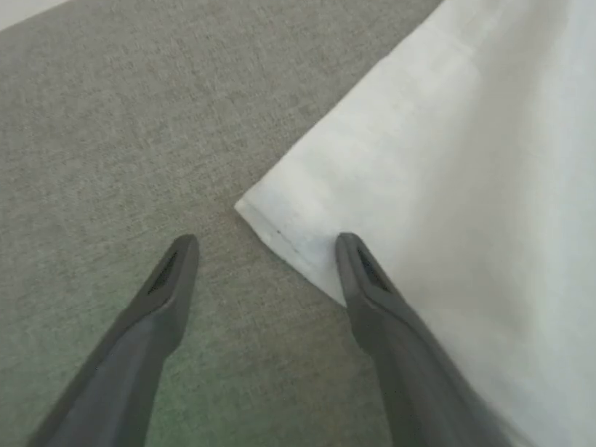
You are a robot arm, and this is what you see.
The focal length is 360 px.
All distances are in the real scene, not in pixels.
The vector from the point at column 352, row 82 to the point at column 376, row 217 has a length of 48 mm.
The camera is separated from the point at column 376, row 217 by 108 mm.
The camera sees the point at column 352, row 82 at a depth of 121 mm.
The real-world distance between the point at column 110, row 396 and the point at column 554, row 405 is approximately 109 mm.
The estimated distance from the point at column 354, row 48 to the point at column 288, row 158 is 47 mm.
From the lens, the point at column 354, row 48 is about 124 mm away.
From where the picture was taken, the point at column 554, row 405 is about 98 mm away.
